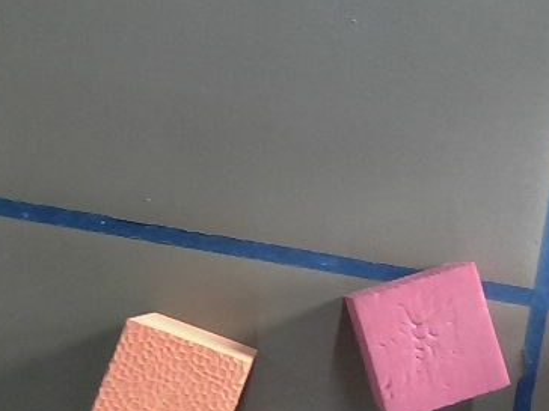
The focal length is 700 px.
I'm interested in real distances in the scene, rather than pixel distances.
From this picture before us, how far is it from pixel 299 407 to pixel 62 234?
0.527ft

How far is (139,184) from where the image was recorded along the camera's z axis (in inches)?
15.40

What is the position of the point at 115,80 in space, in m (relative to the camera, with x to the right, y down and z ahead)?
(-0.087, -0.069, 0.398)

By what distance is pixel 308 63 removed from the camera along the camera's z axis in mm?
396

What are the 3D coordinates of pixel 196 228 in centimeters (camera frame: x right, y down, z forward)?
(-4.3, 1.3, 38.8)

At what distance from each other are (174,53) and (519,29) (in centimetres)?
19.5

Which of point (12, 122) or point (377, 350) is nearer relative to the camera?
point (377, 350)

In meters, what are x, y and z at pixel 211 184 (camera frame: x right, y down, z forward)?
(-0.034, -0.011, 0.390)

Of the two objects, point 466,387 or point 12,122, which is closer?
point 466,387

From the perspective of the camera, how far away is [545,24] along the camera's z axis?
395mm

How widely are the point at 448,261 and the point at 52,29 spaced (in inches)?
10.02

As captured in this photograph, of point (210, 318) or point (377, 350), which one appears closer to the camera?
point (377, 350)

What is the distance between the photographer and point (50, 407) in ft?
1.241

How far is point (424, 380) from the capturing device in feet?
1.045

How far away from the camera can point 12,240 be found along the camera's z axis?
389 mm

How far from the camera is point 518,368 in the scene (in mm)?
375

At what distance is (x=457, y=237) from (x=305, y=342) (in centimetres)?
10.3

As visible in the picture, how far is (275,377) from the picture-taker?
1.238 feet

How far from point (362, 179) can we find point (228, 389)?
14.0 cm

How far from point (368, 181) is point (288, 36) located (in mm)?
93

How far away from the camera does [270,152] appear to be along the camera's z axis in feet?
1.284
